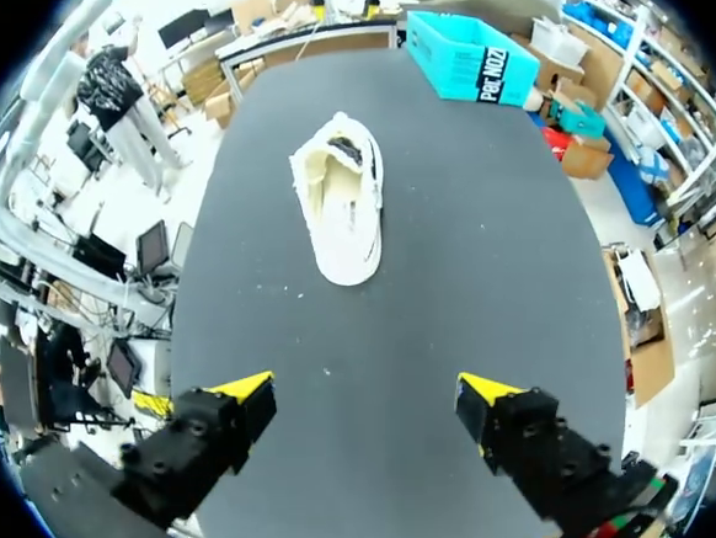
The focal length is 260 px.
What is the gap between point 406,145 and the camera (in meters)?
0.394

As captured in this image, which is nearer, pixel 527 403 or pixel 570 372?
pixel 527 403

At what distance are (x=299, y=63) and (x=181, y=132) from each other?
2193mm

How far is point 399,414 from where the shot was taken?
0.248 meters

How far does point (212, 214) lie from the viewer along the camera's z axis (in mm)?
386

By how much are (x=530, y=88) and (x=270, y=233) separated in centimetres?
62.7

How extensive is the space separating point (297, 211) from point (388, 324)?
0.674 ft

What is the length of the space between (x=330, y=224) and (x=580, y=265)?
0.377 metres

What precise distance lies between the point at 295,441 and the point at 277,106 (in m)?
0.638

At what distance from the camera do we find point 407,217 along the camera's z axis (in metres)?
0.339

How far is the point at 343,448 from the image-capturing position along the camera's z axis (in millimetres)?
237

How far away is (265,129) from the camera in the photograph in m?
0.459

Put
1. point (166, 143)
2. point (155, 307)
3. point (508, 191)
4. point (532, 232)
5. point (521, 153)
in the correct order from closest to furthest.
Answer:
1. point (532, 232)
2. point (508, 191)
3. point (521, 153)
4. point (155, 307)
5. point (166, 143)

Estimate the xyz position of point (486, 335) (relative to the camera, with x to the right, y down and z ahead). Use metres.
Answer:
(0.151, 0.077, 0.270)

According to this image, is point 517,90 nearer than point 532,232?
No

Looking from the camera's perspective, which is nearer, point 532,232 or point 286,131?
point 532,232

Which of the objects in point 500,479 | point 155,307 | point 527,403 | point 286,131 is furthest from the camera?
point 155,307

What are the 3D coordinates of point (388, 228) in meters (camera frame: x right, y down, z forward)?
(0.039, -0.053, 0.334)

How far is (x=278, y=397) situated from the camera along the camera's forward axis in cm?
26.6

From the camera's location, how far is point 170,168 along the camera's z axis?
165.5 cm

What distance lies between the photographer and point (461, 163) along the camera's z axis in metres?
0.370

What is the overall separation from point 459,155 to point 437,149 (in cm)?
3.8

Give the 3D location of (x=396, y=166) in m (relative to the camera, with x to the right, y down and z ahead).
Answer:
(0.059, -0.159, 0.376)
